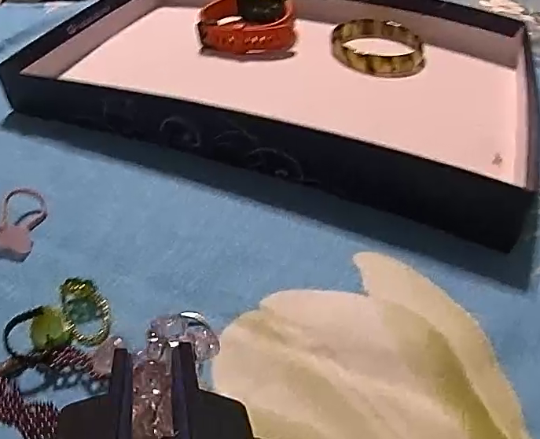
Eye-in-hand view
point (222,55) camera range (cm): 30.0
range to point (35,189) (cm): 21.5
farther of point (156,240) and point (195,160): point (195,160)
